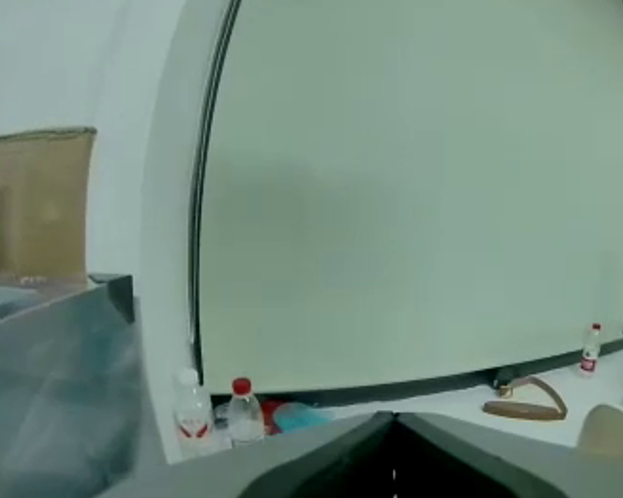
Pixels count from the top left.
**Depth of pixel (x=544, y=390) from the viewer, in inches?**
The estimated depth of pixel (x=544, y=390) from the camera is 27.3 in.

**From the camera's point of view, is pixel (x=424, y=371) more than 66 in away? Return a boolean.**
False

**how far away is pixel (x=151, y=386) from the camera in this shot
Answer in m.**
Pixel (x=151, y=386) is at a depth of 0.398 m.

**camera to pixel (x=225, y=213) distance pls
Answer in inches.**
In this image, the depth of pixel (x=225, y=213) is roughly 24.4 in.

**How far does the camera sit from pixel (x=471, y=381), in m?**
The camera is separated from pixel (x=471, y=381) by 0.813 m.

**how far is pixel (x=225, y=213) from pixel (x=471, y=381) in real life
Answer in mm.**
Straight-line distance, pixel (x=471, y=381) to pixel (x=225, y=213): 914 mm.

